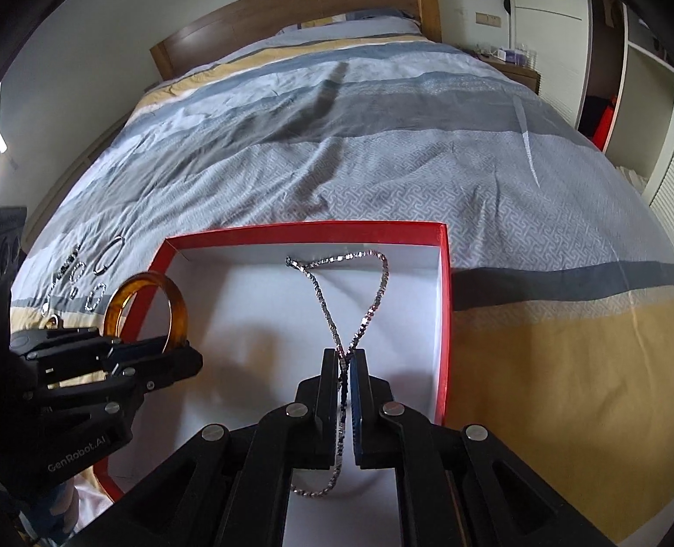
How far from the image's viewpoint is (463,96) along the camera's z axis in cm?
29.4

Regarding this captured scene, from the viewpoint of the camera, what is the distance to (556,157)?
0.616 feet

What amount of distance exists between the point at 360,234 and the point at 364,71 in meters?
0.522

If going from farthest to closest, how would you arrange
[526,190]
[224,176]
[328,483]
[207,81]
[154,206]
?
[207,81], [154,206], [224,176], [526,190], [328,483]

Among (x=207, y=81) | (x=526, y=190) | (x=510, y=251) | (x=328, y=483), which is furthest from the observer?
(x=207, y=81)

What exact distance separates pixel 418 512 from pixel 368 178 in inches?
8.44

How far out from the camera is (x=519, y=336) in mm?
116

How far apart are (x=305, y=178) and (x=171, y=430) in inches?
8.76

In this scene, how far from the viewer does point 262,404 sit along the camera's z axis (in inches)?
5.28

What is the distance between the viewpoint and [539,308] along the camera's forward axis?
0.121m

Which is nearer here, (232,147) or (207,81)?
(232,147)

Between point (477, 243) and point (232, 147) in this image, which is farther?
point (232, 147)

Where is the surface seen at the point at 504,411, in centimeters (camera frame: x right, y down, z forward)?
(8.0, 6.5, 9.8)

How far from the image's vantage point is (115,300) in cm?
14.0

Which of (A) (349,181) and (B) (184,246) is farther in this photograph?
(A) (349,181)

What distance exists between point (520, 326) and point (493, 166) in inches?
5.80

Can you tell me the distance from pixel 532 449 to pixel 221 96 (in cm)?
93.7

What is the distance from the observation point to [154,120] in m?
0.840

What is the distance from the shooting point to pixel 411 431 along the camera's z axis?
6.5 cm

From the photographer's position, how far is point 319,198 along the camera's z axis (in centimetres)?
20.7

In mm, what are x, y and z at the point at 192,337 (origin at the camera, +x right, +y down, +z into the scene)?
(-104, 45, 169)

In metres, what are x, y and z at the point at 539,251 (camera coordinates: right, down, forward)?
(0.132, -0.017, 0.139)

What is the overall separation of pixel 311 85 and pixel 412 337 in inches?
20.05
